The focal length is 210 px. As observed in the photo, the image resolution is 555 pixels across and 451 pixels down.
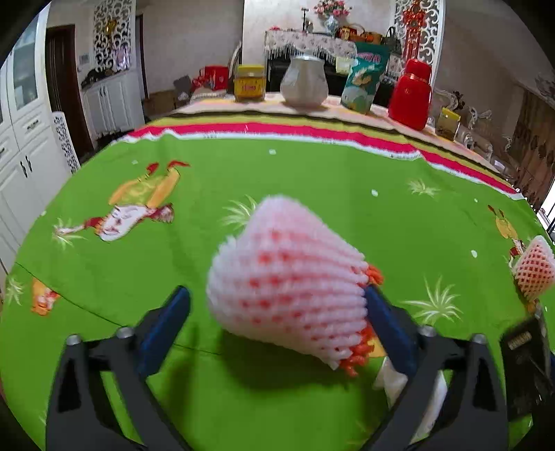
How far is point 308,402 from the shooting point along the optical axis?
0.306 feet

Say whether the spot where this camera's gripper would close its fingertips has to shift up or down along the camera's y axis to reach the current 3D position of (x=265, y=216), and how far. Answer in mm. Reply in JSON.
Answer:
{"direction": "up", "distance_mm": 40}

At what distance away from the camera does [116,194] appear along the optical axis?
0.699ft

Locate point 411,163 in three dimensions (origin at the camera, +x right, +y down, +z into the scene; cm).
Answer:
(24.3, -11.6, 31.8)

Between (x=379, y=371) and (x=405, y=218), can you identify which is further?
(x=405, y=218)

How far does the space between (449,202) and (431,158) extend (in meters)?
0.175

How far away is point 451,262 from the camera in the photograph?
0.172 m

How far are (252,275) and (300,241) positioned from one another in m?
0.024

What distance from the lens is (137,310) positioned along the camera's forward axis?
4.86 inches

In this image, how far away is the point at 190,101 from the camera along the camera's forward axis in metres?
2.087

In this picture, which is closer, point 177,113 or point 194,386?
point 194,386

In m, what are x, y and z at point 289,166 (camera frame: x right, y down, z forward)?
(0.016, -0.081, 0.270)

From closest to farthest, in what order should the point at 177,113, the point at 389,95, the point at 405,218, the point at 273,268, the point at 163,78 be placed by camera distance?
the point at 273,268 < the point at 405,218 < the point at 177,113 < the point at 389,95 < the point at 163,78

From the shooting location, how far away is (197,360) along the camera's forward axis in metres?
0.107

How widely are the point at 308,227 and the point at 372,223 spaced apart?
0.139m

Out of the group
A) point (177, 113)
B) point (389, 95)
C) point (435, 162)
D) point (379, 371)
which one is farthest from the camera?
point (389, 95)

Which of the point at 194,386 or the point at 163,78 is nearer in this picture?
the point at 194,386

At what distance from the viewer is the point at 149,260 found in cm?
15.5

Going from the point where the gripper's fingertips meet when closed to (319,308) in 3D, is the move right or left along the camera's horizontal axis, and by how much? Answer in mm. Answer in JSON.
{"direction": "right", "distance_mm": 18}

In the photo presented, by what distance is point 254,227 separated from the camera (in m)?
0.088

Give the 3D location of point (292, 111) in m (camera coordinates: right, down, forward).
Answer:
(0.038, -0.280, 0.459)

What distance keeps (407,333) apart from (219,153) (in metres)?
0.295

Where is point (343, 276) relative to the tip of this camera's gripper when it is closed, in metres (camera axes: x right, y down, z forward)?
(0.032, -0.012, -0.035)

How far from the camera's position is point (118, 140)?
1.084 ft

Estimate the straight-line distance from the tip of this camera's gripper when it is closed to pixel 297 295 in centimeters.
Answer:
4.9

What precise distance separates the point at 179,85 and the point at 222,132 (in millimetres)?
3724

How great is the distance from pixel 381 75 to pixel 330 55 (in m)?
1.790
